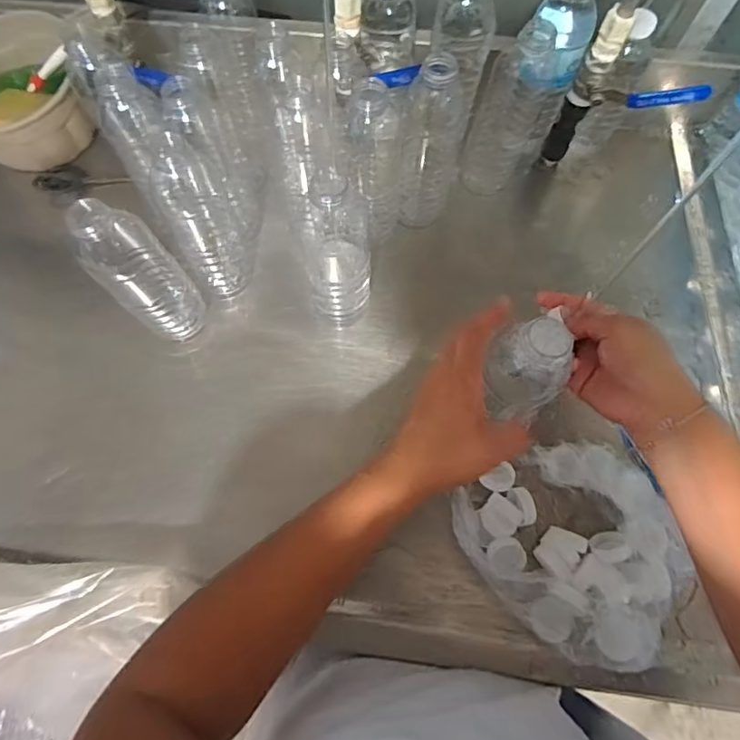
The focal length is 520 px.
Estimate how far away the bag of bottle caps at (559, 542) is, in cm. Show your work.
Edge pixels: (518, 459), (656, 666)
Actual span: about 21.1 cm
Span in pixels = sqrt((656 - 518)^2 + (666 - 459)^2) = 249 px
Depth = focal length * actual span / span in pixels = 520 * 21.1 / 249 = 44.1 cm
